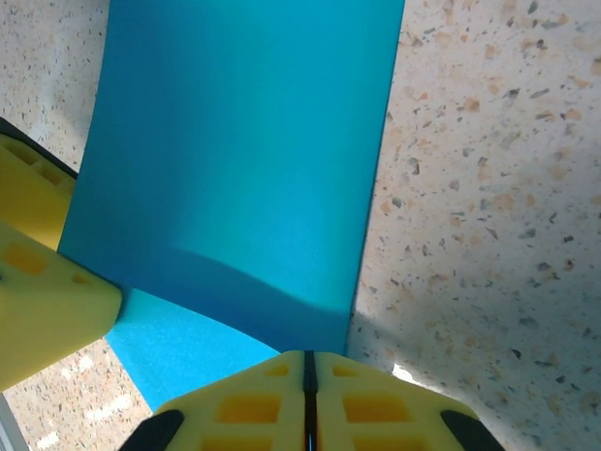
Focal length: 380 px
Estimate the distance from the camera to the sheet near column 236, row 139.
12.6cm
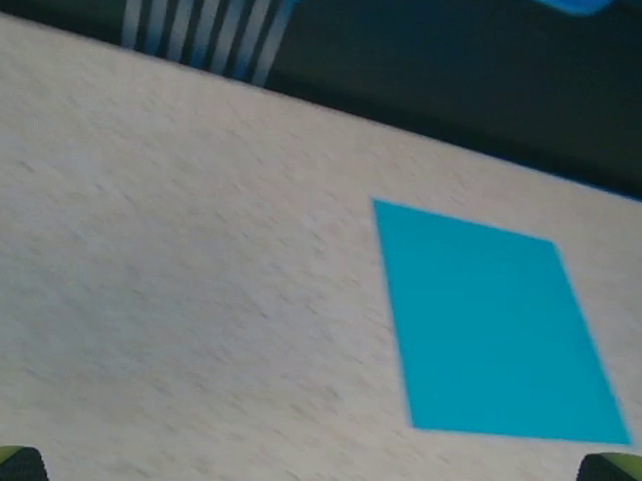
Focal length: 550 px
Estimate the distance from the camera to point column 394, row 107.
53.4cm
